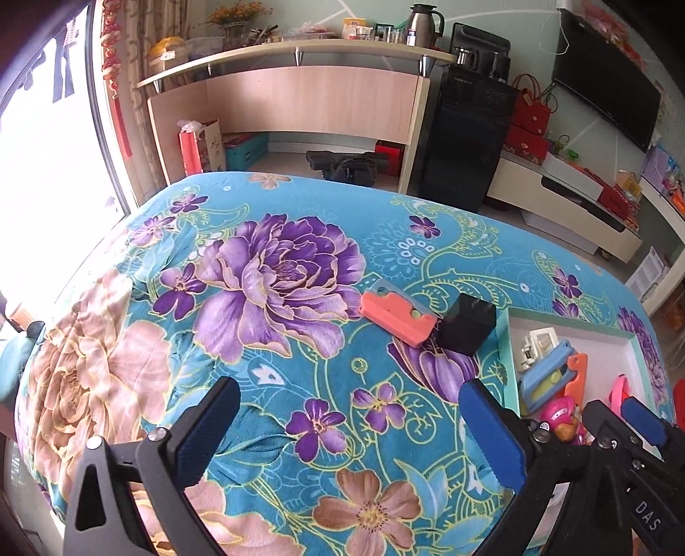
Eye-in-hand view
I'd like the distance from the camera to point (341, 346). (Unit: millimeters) 225 millimeters or so.
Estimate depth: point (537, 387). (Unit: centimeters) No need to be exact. Around 18 centimeters.
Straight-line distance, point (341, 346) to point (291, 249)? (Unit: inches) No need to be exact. 5 inches or so.
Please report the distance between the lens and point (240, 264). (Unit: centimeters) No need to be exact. Its depth is about 28 centimeters.
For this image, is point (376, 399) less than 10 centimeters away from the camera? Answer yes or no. No.
